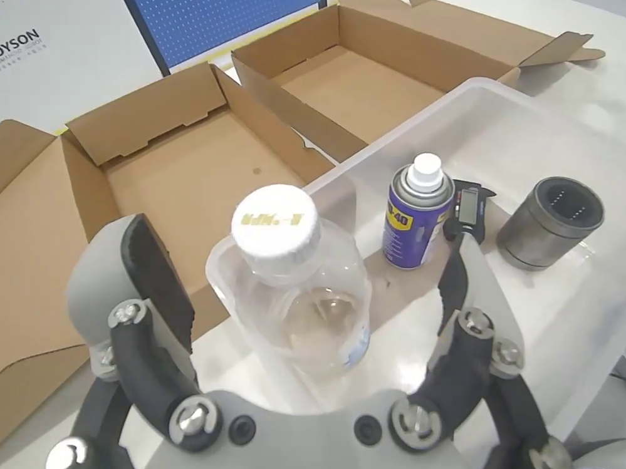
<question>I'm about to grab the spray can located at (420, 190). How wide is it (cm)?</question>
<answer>4.1 cm</answer>
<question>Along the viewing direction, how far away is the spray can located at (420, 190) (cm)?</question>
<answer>19.9 cm</answer>
